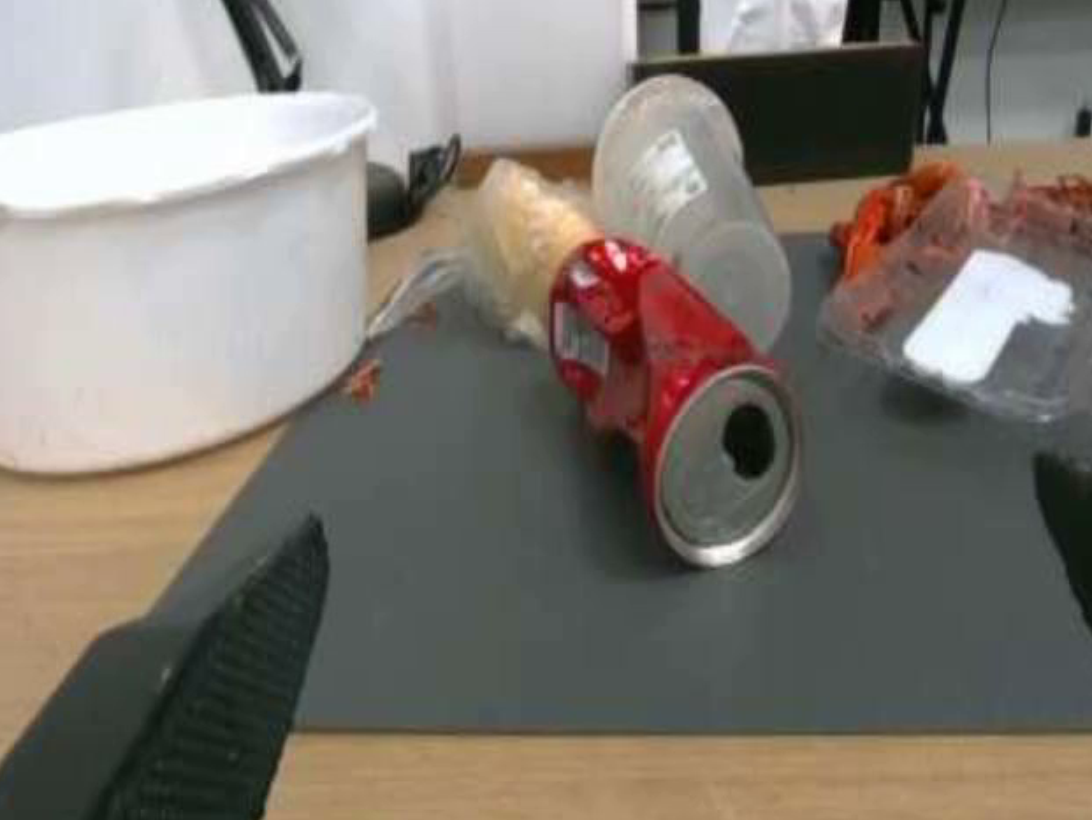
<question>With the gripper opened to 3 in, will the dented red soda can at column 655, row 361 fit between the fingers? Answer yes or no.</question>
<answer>yes</answer>
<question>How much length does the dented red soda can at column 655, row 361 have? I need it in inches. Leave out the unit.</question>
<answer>5.3</answer>
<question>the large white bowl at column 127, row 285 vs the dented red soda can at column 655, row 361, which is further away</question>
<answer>large white bowl</answer>
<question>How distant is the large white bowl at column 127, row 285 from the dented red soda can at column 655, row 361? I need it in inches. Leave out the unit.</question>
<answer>8.3</answer>
